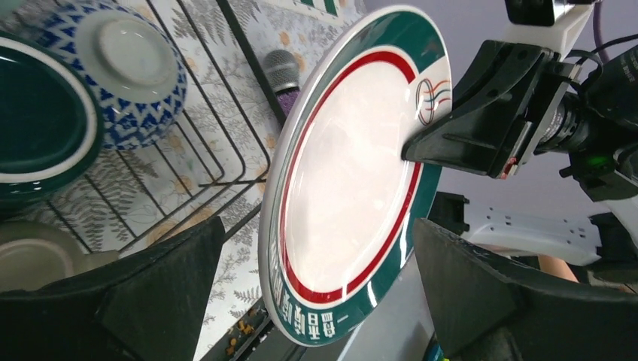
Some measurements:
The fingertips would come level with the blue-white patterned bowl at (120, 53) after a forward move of 13.0 cm.
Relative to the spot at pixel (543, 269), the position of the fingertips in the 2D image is higher.
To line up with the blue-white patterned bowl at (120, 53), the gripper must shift left.
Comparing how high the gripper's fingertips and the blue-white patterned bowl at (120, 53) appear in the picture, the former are lower.
